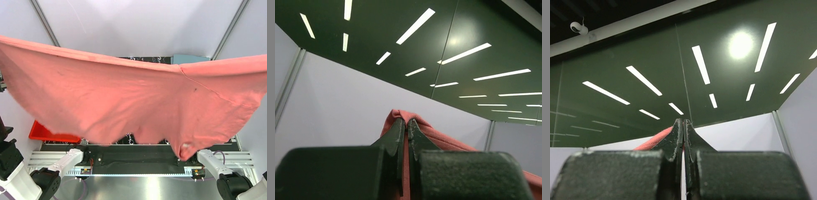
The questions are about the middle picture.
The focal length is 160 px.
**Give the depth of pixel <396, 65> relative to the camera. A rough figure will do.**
1.7m

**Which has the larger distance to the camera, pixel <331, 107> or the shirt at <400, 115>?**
Pixel <331, 107>

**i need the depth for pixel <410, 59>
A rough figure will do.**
1.6m

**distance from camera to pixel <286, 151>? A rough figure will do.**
0.7m

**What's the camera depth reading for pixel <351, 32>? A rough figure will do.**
1.5m

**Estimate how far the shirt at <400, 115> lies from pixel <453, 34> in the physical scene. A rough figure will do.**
1.4m

